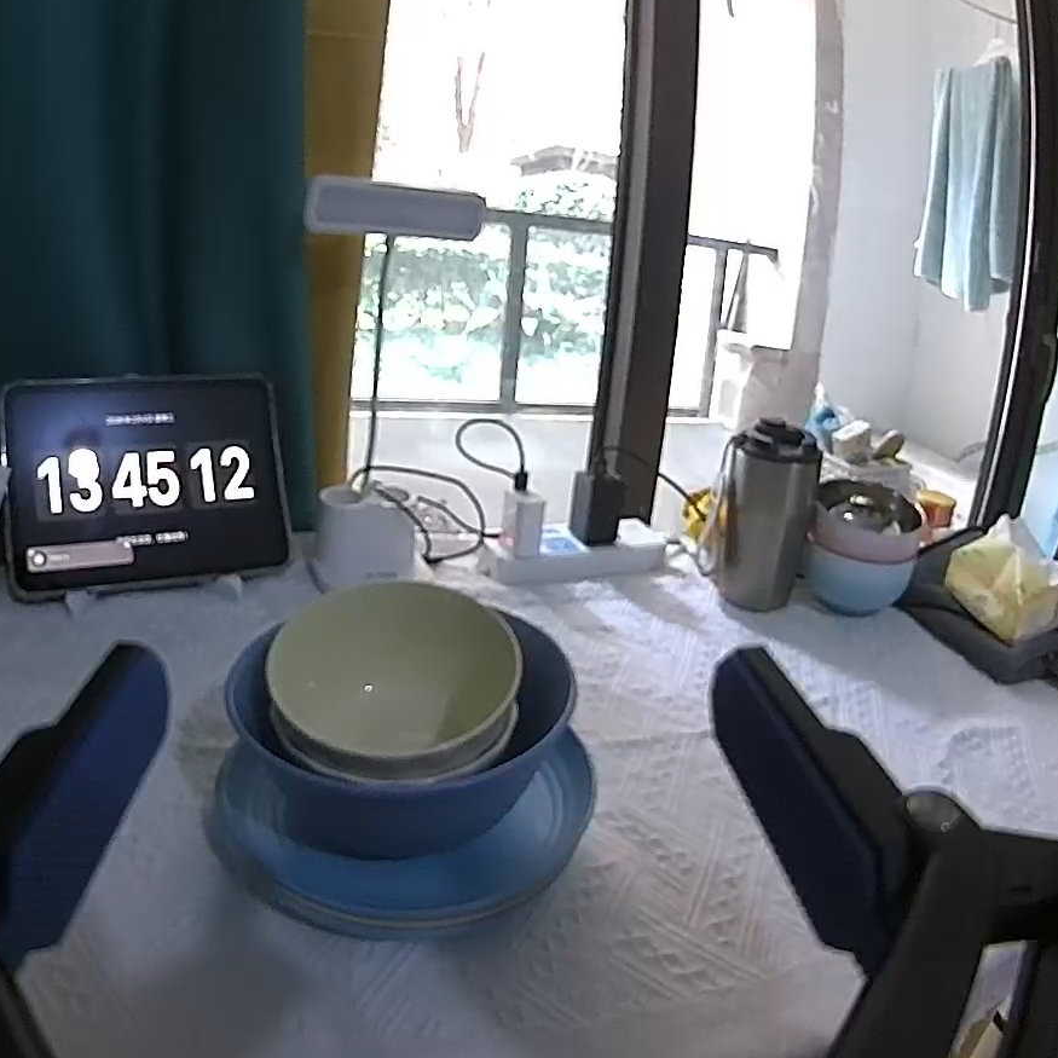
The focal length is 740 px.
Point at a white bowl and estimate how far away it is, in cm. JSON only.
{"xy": [387, 676], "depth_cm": 37.1}
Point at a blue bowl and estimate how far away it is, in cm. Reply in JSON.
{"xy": [844, 583], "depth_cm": 59.6}
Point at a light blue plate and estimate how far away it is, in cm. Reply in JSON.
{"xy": [434, 894], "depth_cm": 30.3}
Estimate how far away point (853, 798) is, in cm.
7.4
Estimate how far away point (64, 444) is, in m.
0.559
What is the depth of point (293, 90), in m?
0.540
